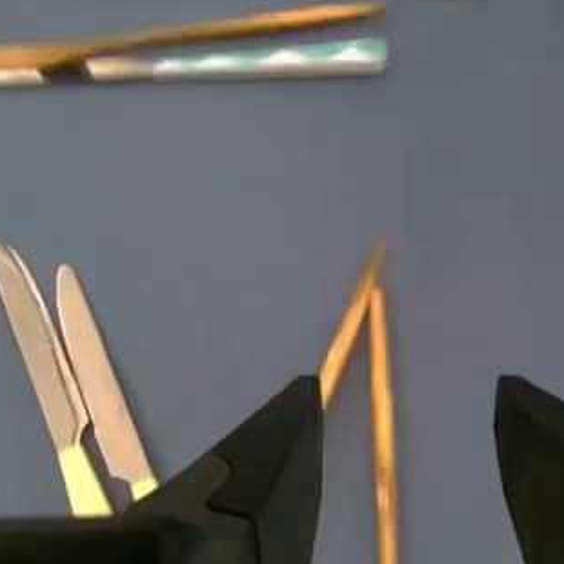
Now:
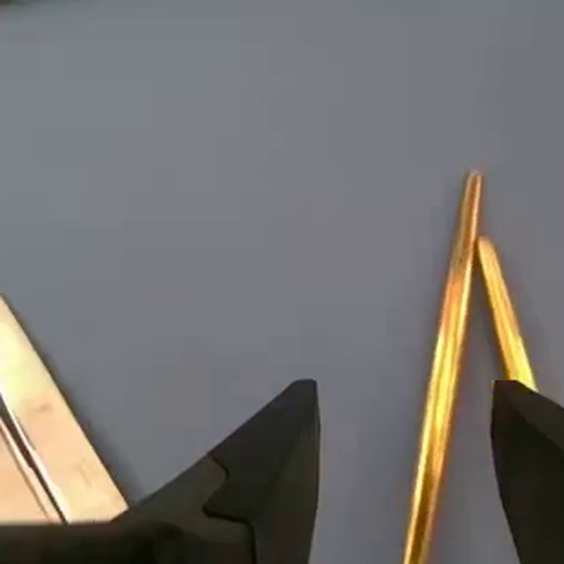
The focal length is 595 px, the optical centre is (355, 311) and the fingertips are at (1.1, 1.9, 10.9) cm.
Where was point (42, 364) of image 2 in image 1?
[95, 325]
